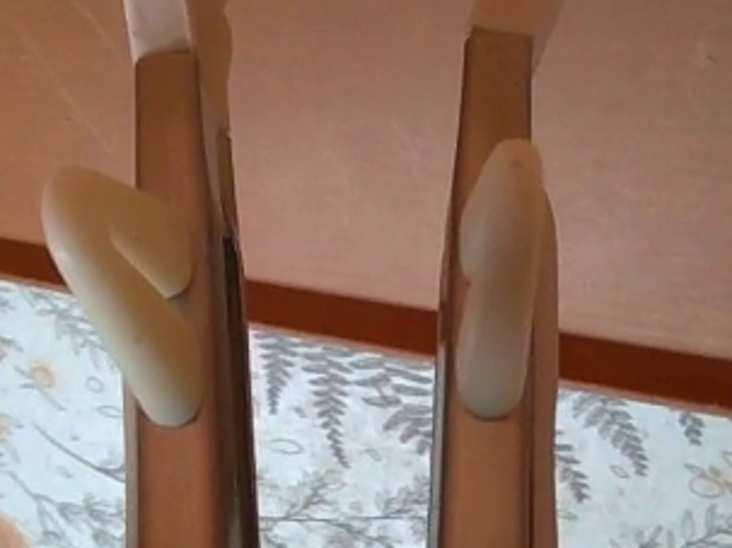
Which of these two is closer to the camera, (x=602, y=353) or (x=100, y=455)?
(x=602, y=353)

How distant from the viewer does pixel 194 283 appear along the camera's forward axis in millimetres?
85

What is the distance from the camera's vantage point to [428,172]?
23.2cm

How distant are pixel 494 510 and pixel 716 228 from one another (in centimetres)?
15.7

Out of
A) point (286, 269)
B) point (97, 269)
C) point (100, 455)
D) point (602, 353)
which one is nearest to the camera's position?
point (97, 269)

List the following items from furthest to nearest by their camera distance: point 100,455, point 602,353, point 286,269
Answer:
1. point 100,455
2. point 286,269
3. point 602,353

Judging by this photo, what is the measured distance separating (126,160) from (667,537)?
7.16 inches

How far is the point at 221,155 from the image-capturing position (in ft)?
0.31

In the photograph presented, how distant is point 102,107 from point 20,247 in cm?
6.2

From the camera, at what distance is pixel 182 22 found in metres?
0.10

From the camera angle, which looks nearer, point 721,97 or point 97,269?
point 97,269

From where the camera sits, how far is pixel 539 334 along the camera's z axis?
0.08 metres

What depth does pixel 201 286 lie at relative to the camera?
85 millimetres

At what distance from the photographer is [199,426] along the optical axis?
81 mm

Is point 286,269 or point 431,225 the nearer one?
point 431,225

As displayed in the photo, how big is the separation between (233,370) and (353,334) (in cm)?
16.9

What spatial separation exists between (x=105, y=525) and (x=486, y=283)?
300 mm

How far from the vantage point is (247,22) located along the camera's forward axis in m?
0.23

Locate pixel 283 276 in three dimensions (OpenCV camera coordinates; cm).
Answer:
(-2.3, 0.1, 26.1)

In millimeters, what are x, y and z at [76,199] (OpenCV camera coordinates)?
(-25, -7, 82)

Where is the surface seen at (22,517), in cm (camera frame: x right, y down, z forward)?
(-13.6, 9.6, 36.1)

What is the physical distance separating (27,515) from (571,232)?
0.25 meters

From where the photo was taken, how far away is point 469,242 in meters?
0.08
